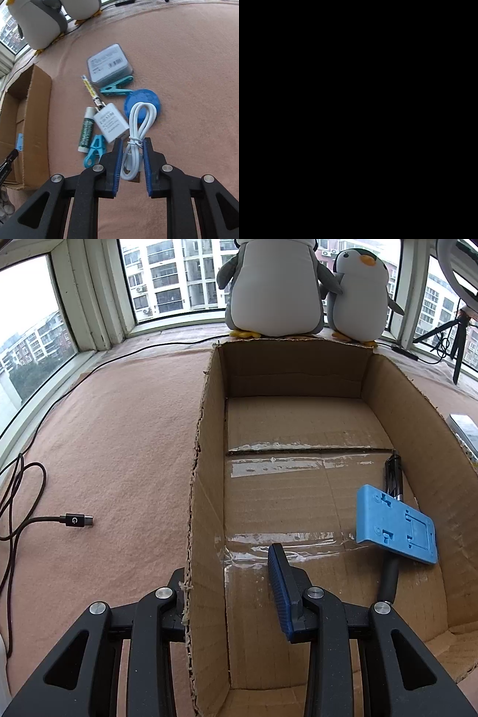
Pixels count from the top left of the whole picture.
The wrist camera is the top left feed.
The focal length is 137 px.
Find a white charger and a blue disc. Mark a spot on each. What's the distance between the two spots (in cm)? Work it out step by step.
White charger: at (110, 123), depth ≈ 17.4 cm
Blue disc: at (143, 95), depth ≈ 18.6 cm
Offset across the image ≈ 5.6 cm
Depth offset = 18.6 − 17.4 = 1.2 cm
Distance = √(offset across the image² + depth offset²) = √(5.6² + 1.2²) = 5.7 cm
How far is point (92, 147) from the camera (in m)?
0.177
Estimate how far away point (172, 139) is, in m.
0.164
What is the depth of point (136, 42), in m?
0.253
